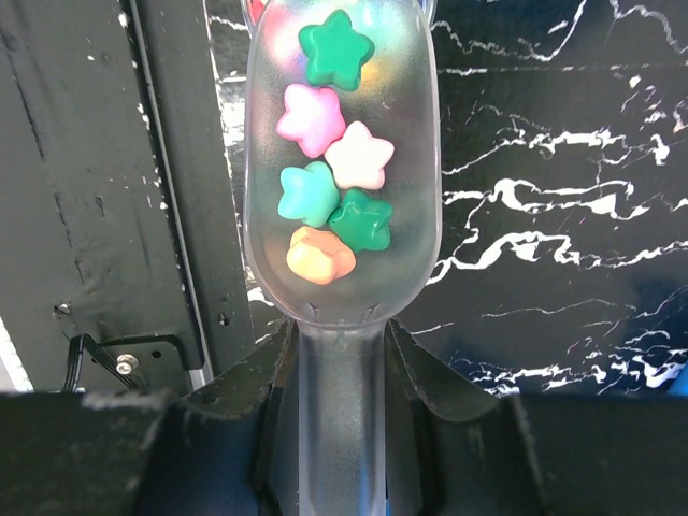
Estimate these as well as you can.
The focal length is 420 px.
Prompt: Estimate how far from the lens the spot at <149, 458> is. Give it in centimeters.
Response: Maybe 3.6 cm.

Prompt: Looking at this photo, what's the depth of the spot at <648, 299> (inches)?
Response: Roughly 13.2 in from the viewpoint.

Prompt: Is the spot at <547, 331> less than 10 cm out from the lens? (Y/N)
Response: N

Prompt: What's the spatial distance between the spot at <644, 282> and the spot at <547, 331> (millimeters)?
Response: approx 84 mm

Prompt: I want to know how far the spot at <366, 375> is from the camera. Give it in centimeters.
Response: 12.0 cm from the camera.

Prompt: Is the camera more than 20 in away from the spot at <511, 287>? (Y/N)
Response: N

